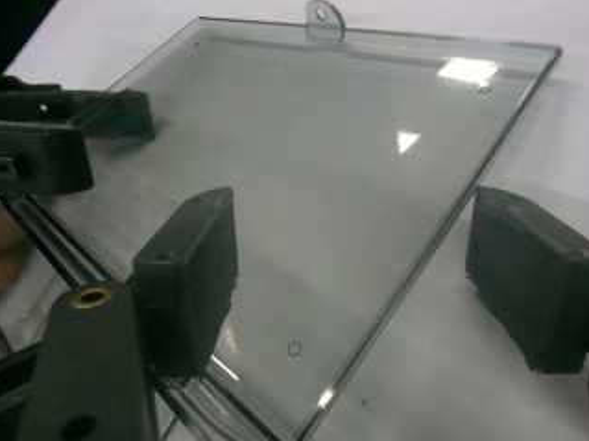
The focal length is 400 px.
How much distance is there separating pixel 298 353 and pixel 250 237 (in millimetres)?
49

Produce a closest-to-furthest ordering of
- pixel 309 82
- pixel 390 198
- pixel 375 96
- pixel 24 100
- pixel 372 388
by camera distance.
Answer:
1. pixel 372 388
2. pixel 390 198
3. pixel 375 96
4. pixel 309 82
5. pixel 24 100

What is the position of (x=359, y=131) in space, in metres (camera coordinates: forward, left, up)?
(0.147, -0.024, 0.033)

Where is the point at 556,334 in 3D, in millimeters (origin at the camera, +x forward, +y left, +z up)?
(67, -46, -20)

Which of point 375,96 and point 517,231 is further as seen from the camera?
point 375,96

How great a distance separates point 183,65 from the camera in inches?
9.20

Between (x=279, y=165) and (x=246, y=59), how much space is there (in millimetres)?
75

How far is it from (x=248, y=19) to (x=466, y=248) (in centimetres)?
17.5

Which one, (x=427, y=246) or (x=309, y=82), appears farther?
(x=309, y=82)

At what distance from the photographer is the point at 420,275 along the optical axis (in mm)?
113

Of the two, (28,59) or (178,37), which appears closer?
(178,37)

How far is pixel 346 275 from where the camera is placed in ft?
0.411

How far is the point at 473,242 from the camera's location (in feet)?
0.301

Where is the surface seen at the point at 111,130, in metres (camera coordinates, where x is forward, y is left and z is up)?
(0.217, 0.095, 0.047)

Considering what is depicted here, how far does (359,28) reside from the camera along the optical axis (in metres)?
0.170

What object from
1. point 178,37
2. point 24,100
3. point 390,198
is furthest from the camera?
point 178,37

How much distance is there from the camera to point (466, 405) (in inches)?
3.71

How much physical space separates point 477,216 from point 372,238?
4.1cm

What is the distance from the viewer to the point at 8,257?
0.730 feet

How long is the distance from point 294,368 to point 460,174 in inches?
3.05

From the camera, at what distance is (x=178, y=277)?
0.227 feet

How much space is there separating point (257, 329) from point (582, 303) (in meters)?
0.095

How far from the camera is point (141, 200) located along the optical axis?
20.0 cm
